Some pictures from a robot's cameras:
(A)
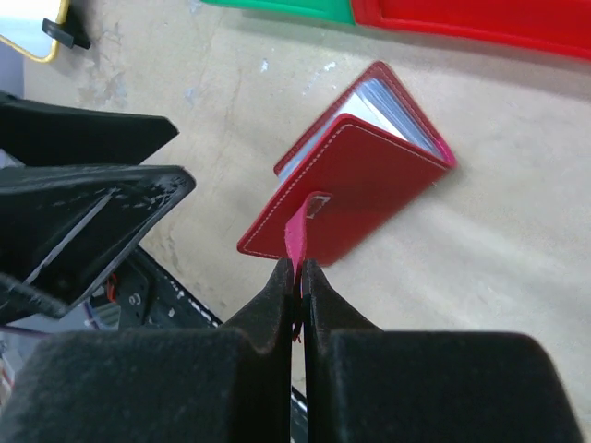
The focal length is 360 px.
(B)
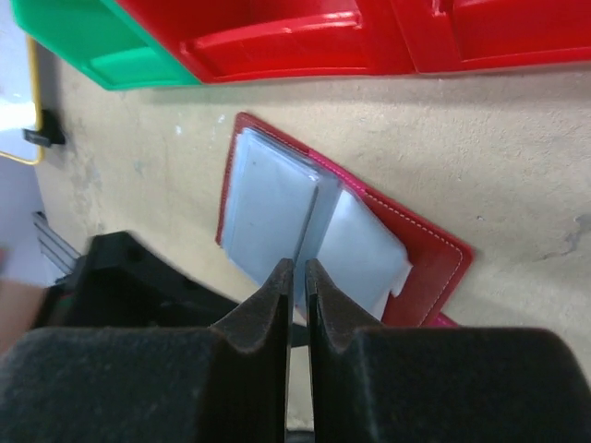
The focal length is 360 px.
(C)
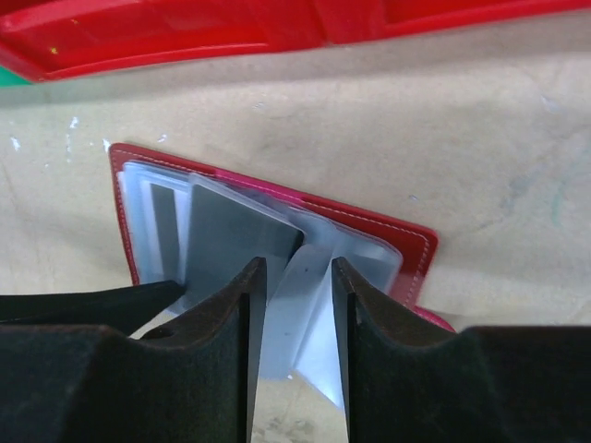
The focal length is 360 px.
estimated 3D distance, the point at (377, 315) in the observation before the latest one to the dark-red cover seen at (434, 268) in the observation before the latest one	43 mm
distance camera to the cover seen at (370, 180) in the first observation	178 mm
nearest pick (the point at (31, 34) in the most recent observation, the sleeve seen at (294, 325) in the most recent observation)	the point at (31, 34) in the most recent observation
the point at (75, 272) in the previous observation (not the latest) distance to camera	147 mm
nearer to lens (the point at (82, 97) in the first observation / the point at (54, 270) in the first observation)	the point at (54, 270) in the first observation
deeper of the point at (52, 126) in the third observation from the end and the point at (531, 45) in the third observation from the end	the point at (52, 126) in the third observation from the end
